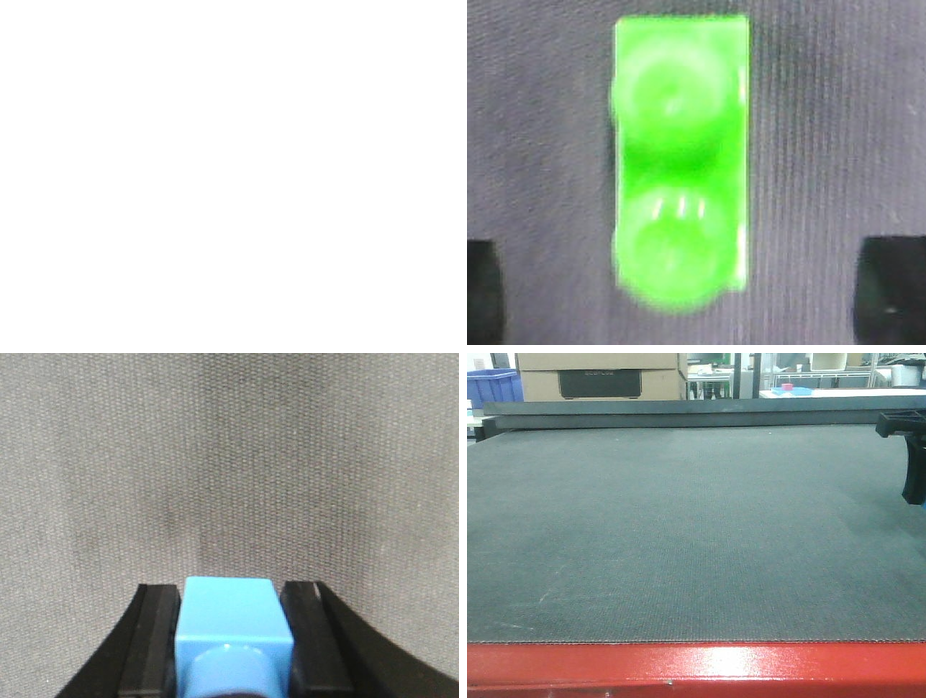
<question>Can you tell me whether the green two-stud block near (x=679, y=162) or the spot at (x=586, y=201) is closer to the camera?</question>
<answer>The green two-stud block near (x=679, y=162).</answer>
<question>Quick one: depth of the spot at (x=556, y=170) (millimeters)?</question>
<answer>187 mm.</answer>
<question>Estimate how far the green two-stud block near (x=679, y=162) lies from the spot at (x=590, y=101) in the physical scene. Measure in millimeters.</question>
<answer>49 mm.</answer>
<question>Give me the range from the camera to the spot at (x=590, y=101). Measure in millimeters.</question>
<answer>182 mm.</answer>
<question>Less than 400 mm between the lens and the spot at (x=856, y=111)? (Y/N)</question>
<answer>Y.</answer>
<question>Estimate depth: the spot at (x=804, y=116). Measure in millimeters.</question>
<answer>177 mm.</answer>
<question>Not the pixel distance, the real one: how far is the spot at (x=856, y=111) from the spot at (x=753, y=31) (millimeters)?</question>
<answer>34 mm.</answer>
